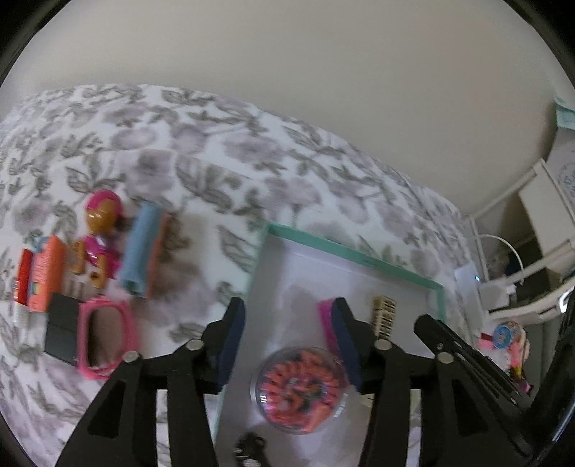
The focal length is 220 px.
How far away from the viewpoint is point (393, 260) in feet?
0.81

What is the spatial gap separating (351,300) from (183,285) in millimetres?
151

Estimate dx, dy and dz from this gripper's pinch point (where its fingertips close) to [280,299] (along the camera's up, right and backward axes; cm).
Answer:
(-0.9, -0.5, -5.0)

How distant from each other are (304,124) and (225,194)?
0.19m

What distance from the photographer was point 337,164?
0.28 meters

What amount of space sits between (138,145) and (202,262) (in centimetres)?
16.8

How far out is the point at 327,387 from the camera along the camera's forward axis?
135 mm

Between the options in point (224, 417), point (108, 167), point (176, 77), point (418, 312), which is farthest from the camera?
point (176, 77)

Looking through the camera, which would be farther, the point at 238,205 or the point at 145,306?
the point at 238,205

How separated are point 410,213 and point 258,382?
0.31 meters

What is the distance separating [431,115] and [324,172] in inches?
9.26

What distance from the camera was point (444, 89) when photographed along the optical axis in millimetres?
215

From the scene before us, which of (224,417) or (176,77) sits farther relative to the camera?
(176,77)

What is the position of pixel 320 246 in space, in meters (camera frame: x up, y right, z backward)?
(0.000, 0.029, -0.193)

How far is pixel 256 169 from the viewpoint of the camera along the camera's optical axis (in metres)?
0.23

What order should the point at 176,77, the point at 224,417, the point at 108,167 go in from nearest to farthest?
the point at 224,417 < the point at 108,167 < the point at 176,77

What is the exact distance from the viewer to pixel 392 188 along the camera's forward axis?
1.021ft

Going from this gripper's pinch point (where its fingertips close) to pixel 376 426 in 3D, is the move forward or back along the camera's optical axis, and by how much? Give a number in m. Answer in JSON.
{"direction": "back", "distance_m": 0.089}

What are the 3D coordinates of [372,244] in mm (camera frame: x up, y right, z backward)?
(3, 100, -244)

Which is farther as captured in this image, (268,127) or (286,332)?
(268,127)

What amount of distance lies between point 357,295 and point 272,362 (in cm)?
11.0

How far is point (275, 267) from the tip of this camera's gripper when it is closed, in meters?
0.06

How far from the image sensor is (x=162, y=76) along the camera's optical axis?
0.824ft

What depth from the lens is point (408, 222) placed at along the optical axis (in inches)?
11.39

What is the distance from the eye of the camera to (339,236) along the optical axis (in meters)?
0.23

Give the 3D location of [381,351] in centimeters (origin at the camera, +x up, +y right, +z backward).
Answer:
(-4.0, 3.6, -7.2)

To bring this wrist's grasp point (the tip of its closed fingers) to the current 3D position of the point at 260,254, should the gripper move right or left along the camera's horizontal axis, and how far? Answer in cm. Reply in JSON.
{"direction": "left", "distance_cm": 2.2}
